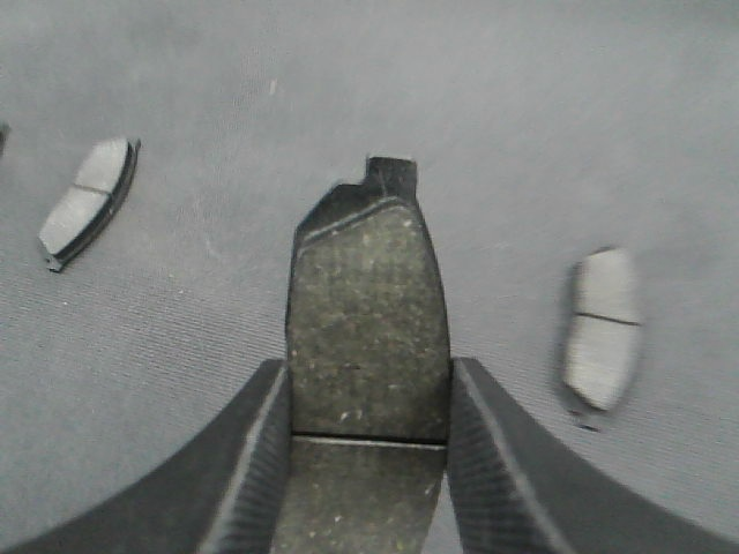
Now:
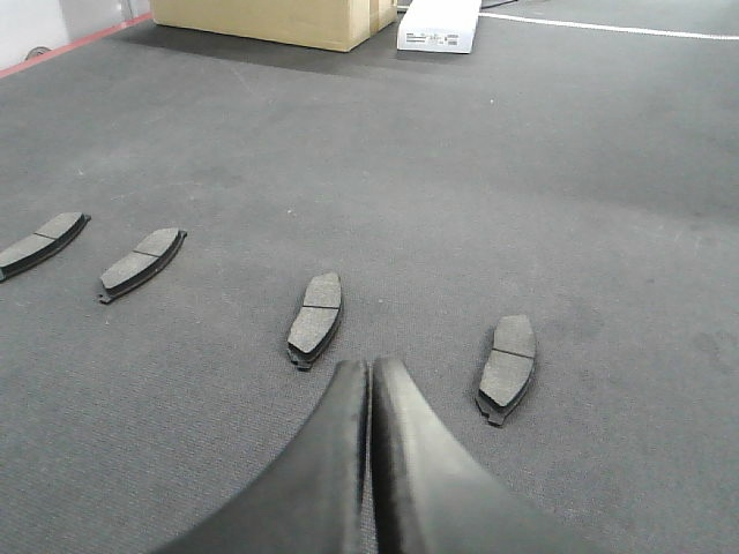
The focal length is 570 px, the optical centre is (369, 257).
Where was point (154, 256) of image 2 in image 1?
[103, 194]
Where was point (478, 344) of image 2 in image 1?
[556, 297]
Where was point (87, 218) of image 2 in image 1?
[5, 130]
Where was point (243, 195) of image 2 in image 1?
[205, 64]
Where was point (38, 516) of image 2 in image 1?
out of view
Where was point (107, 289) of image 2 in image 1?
[54, 254]
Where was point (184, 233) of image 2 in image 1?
[136, 143]
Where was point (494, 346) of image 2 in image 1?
[584, 309]
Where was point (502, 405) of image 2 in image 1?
[605, 408]
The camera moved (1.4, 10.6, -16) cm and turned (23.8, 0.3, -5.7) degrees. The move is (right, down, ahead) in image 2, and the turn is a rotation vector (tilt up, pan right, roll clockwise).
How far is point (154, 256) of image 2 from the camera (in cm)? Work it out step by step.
Match in image 1: (103, 194)
Lens distortion: small
Without the rotation = (103, 194) rotated by (-23.8, -0.3, 5.7) degrees = (86, 408)
Shift in y = 408 - 256 = 152 px
Pixels from centre = 408 - 257 = 151 px
Depth = (focal length * move down - pixels from centre * move ahead) / shift = (570 * 10.6 - 151 * (-16)) / 152 = (6042 - (-2416)) / 152 = 8458 / 152 = 55.6 cm
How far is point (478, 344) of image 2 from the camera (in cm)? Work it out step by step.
Match in image 1: (556, 297)
Lens distortion: small
Without the rotation = (556, 297) rotated by (-23.8, -0.3, 5.7) degrees = (559, 579)
Shift in y = 579 - 344 = 235 px
Pixels from centre = 579 - 257 = 322 px
Depth = (focal length * move down - pixels from centre * move ahead) / shift = (570 * 10.6 - 322 * (-16)) / 235 = (6042 - (-5152)) / 235 = 11194 / 235 = 47.6 cm
